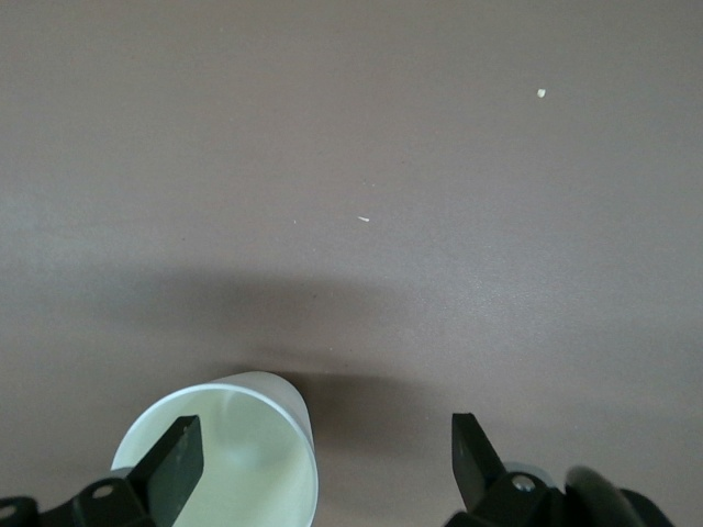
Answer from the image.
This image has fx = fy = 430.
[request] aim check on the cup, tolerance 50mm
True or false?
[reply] False
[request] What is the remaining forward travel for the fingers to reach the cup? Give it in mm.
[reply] 54mm
